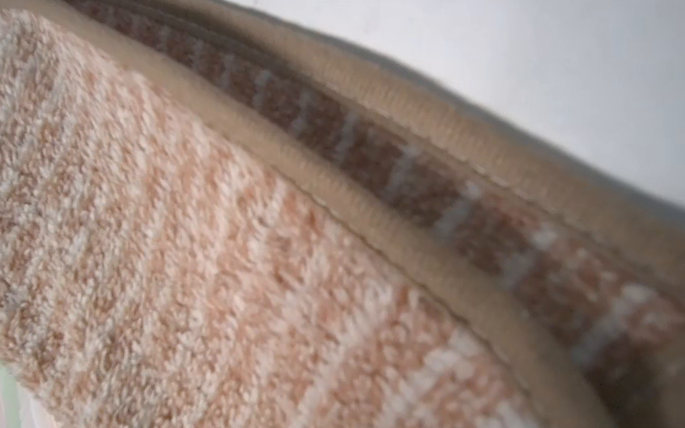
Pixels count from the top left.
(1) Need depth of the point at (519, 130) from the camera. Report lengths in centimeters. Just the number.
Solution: 7.4
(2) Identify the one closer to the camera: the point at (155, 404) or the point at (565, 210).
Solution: point at (565, 210)
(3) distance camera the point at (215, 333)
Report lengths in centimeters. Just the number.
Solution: 9.9
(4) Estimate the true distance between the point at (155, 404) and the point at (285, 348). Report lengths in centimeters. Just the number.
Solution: 4.8
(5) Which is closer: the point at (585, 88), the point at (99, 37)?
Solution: point at (585, 88)
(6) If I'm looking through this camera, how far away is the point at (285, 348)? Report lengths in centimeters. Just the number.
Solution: 8.8
